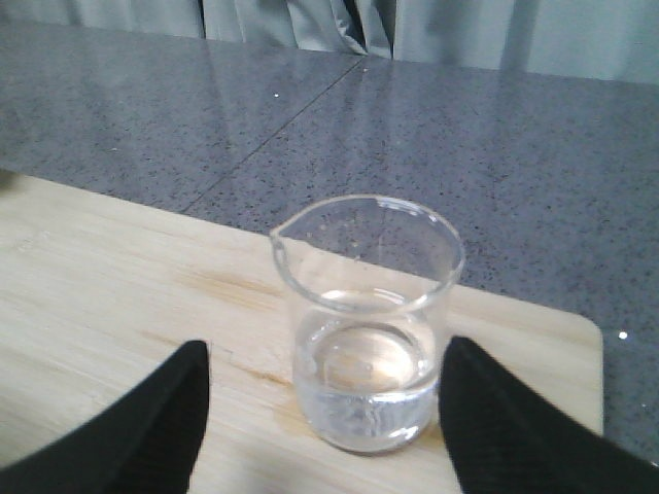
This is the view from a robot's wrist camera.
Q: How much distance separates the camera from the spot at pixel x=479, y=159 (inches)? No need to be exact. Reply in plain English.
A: The distance from the camera to the spot at pixel x=479, y=159 is 13 in.
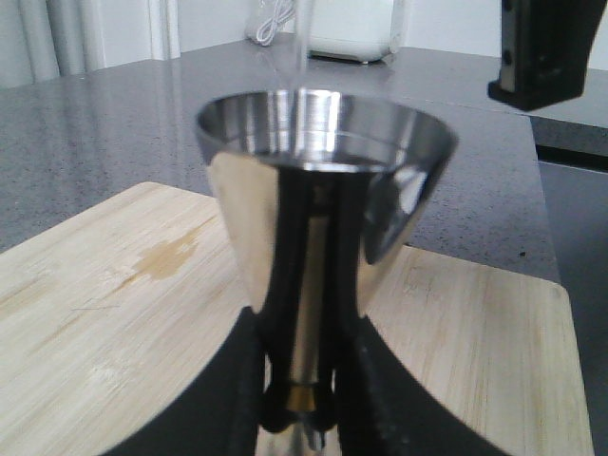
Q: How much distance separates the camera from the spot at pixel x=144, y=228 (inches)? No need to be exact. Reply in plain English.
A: The distance from the camera to the spot at pixel x=144, y=228 is 11 in.
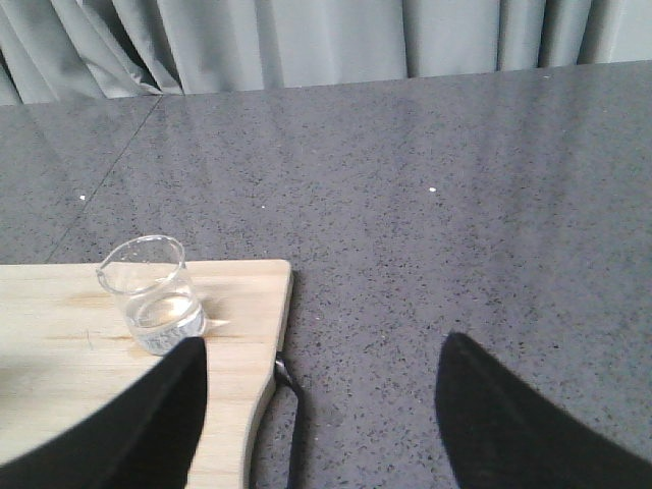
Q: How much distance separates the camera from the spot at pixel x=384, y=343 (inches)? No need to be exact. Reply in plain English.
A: The distance from the camera to the spot at pixel x=384, y=343 is 13 in.
